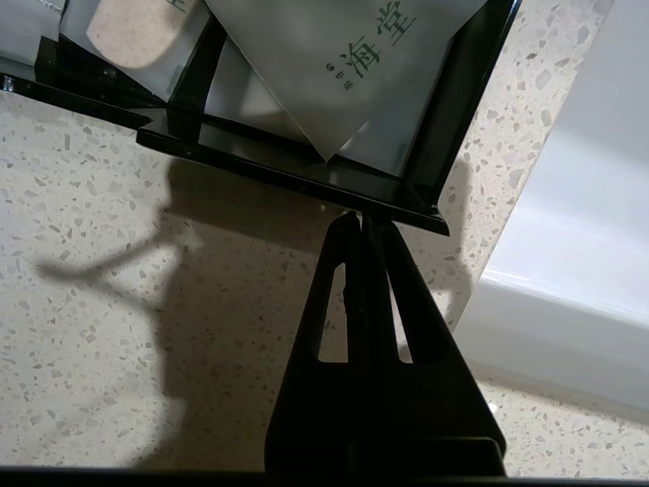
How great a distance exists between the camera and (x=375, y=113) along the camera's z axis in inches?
6.18

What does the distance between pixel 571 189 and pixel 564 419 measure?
17.5 centimetres

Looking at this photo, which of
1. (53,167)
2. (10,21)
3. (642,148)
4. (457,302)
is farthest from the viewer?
(642,148)

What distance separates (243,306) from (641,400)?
22.9 centimetres

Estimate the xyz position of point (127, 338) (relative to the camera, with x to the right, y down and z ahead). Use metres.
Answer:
(-0.089, 0.043, 0.199)

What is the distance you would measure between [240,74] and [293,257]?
7.4 cm

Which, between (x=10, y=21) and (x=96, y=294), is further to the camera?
(x=96, y=294)

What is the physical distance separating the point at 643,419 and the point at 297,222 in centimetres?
20.8

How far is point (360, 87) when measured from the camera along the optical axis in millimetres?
145

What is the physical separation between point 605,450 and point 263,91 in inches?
9.46

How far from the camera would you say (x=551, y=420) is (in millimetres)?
217

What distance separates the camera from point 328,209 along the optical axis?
0.18 meters

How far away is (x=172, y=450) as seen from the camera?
0.22 metres

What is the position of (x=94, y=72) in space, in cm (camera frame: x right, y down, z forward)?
(-8.3, -6.2, 16.0)

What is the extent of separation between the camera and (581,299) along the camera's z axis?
13.36 inches

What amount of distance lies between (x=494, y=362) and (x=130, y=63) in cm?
21.0

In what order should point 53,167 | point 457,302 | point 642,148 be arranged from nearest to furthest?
point 53,167
point 457,302
point 642,148

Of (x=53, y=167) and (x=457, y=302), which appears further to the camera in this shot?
(x=457, y=302)

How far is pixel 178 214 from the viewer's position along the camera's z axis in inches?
7.07

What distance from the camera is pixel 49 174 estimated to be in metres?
0.17

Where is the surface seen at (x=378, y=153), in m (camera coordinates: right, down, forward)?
(0.020, -0.033, 0.165)

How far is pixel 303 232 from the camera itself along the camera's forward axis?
18.3 centimetres

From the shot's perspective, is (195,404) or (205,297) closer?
(205,297)
